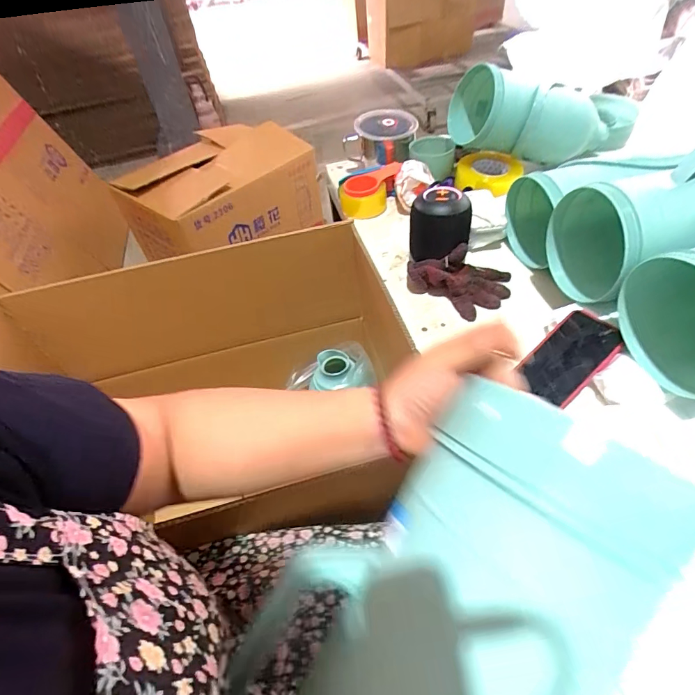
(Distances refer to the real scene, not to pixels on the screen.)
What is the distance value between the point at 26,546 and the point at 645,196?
2.200 feet

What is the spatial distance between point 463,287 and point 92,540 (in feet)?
1.998

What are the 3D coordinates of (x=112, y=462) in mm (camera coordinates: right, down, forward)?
(-157, 77, 275)

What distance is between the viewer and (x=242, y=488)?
33.7 cm

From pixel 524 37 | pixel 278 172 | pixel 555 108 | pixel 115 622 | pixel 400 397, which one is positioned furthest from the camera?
pixel 524 37

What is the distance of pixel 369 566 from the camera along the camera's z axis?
0.257 meters

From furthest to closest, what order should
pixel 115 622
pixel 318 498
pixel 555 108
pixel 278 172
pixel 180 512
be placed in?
1. pixel 278 172
2. pixel 555 108
3. pixel 318 498
4. pixel 180 512
5. pixel 115 622

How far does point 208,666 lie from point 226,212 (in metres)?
1.511

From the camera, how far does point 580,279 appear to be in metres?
0.707

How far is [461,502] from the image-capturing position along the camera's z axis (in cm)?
22.0

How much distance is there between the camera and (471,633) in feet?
0.649

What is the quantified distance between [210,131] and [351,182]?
1.203 metres

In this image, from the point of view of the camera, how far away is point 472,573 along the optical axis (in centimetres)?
20.3

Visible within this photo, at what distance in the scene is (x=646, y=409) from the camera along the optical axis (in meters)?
0.505

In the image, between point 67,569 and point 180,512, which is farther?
point 180,512

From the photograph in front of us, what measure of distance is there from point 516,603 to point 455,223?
603mm

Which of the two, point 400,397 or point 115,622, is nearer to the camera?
point 115,622

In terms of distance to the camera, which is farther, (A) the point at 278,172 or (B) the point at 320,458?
(A) the point at 278,172

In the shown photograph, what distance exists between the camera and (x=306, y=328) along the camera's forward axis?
1.010 m

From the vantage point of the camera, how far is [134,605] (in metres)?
0.197

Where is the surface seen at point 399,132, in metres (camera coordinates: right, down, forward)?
(0.121, -0.501, 0.959)

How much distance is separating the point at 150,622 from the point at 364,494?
12.31 inches

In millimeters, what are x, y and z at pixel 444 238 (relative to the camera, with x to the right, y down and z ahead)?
(167, -187, 704)
